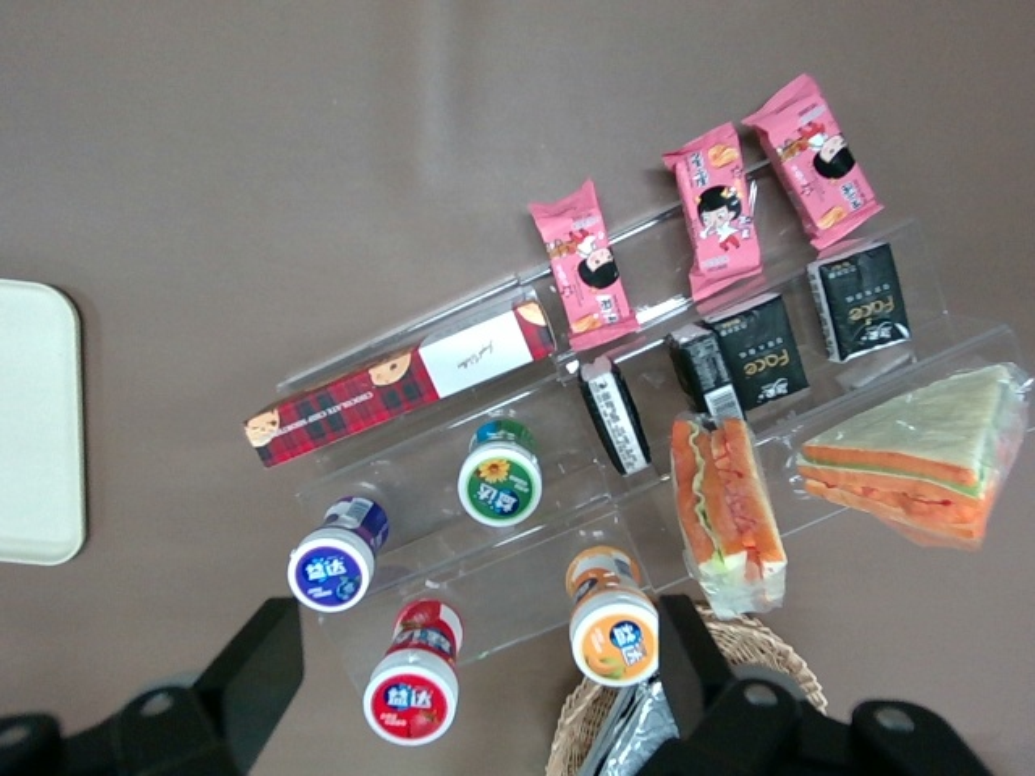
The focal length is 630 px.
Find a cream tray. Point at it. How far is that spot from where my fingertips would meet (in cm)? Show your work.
Where the fingertips would meet: at (485, 602), depth ≈ 15.5 cm
Cream tray: at (34, 421), depth ≈ 56.9 cm
Forward = object depth − fingertip depth = 56.9 − 15.5 = 41.4 cm
Right of the fingertips ≈ -44.2 cm
Down from the fingertips ≈ -2.3 cm
Total distance = √(forward² + right² + down²) = √(41.4² + (-44.2)² + (-2.3)²) = 60.6 cm
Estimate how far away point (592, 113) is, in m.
0.52
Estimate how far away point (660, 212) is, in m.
0.53
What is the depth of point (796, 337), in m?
0.49
